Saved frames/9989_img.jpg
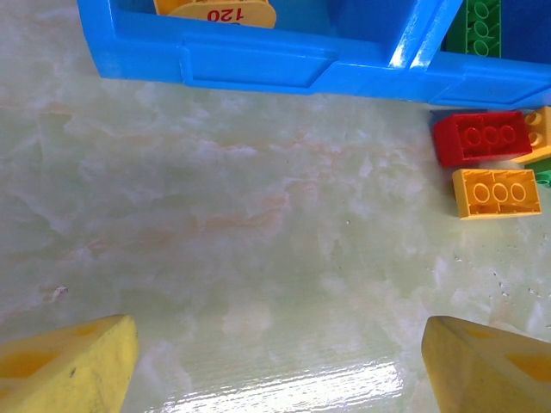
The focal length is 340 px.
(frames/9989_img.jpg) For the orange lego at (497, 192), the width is 0.034 metres.
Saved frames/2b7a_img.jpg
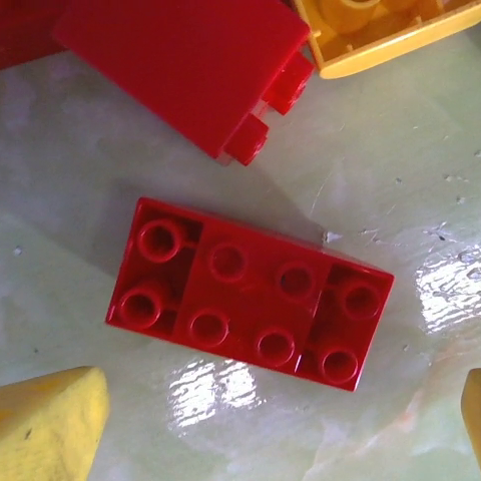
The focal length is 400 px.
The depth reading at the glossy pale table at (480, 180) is 0.113 metres.
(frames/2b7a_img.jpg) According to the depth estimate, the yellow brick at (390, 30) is 0.087 metres from the camera.
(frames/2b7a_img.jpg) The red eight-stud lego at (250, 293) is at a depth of 0.094 metres.
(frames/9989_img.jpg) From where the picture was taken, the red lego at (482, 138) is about 0.232 metres away.
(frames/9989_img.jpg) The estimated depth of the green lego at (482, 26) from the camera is 0.246 metres.
